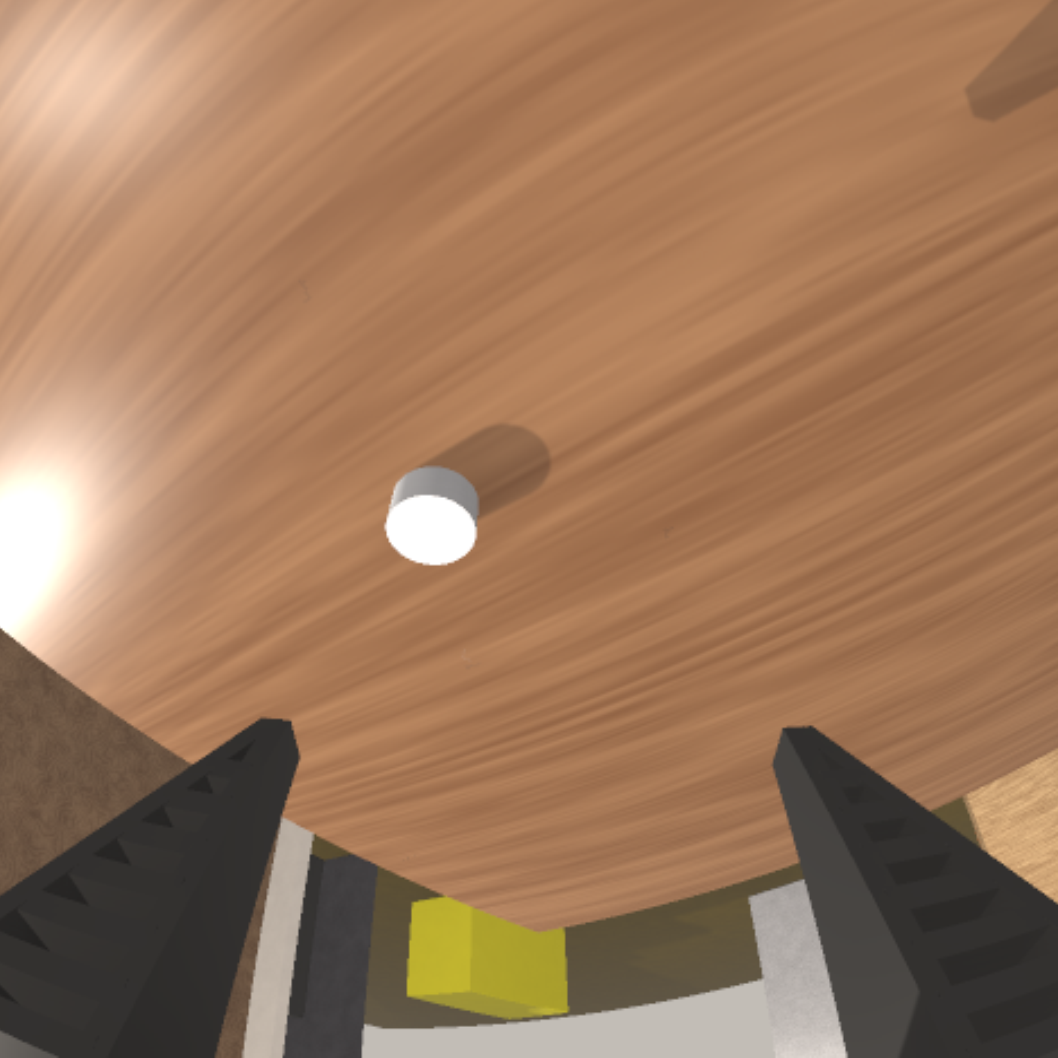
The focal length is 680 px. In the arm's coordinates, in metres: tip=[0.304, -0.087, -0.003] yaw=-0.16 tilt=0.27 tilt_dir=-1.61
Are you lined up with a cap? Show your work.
Cap: at (432, 516)
Where the gripper would land: (529, 439)
Offset right in the image ≈ -0.022 m
Offset up in the image ≈ -0.013 m
Image right, in the arm's axes = (cos(yaw), sin(yaw)) = (cos(-0.16), sin(-0.16)) = (0.987, -0.159)
Image up, in the arm's axes = (-sin(yaw), cos(yaw)) = (0.159, 0.987)
Move = offset right × image right + offset up × image up = -0.022 × (0.987, -0.159) + (-0.013) × (0.159, 0.987) = (-0.024, -0.009) m
Goal = tip + move = (0.304, -0.087) + (-0.024, -0.009) = (0.280, -0.096) m
Distance to move = √((-0.024)² + (-0.009)²) = 0.026 m
Lined up (within 0.02 m)? 0.026 ≥ 0.02, so no
